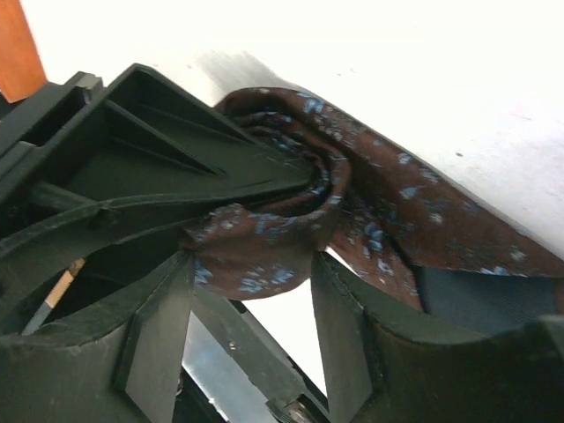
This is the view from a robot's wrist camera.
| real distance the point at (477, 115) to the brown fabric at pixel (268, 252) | 7.9 centimeters |
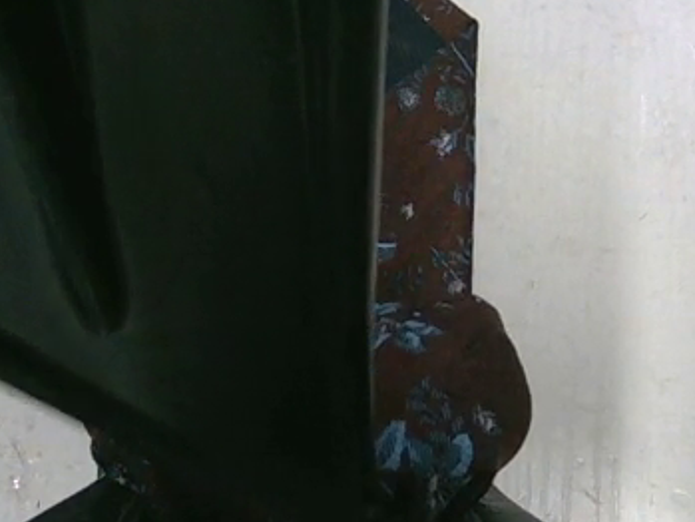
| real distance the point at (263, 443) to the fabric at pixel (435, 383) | 4.3 centimeters |
